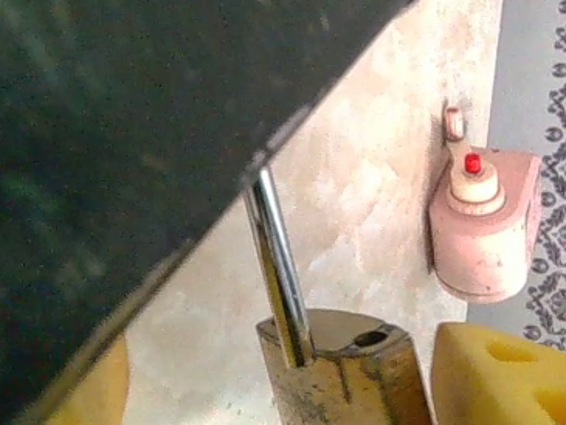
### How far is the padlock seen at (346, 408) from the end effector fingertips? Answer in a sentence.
The padlock seen at (346, 408) is located 13 millimetres from the end effector's fingertips.

